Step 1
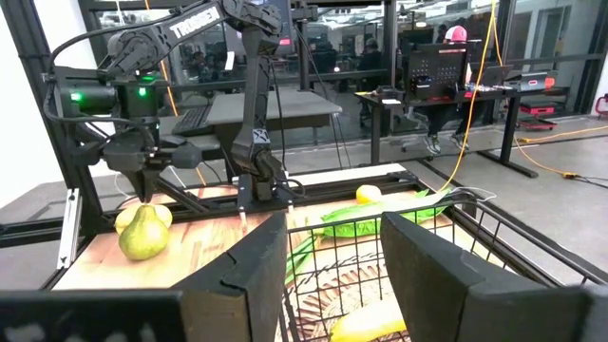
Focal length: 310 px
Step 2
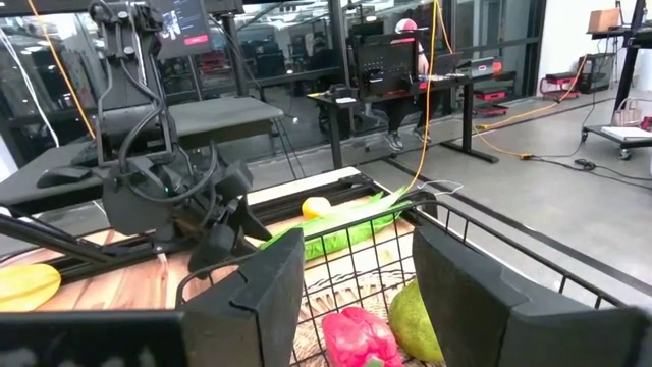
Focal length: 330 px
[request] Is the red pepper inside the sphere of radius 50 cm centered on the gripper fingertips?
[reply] Yes.
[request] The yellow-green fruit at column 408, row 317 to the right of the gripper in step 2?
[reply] Yes.
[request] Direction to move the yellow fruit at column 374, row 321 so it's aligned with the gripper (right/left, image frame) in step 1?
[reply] Left.
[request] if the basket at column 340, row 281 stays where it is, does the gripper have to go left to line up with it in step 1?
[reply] No.
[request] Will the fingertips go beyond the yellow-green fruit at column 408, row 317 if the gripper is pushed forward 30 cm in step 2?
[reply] Yes.
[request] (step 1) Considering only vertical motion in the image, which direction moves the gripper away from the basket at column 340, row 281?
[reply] Up.
